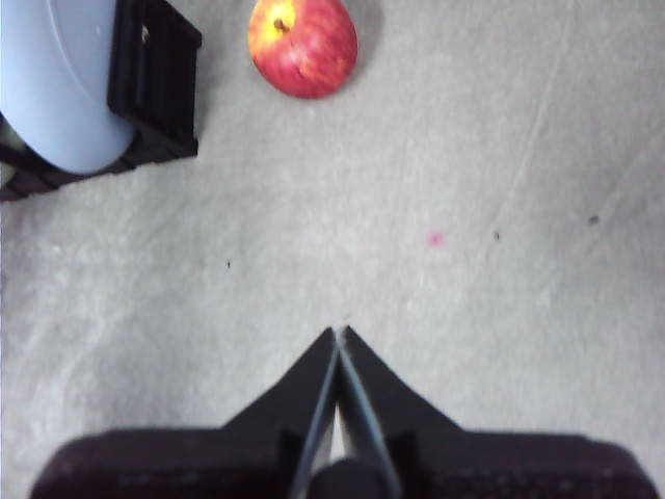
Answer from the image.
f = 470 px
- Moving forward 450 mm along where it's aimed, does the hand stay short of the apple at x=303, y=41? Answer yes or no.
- no
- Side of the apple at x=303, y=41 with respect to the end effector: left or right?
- left
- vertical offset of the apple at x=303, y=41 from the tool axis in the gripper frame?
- up: 87 mm
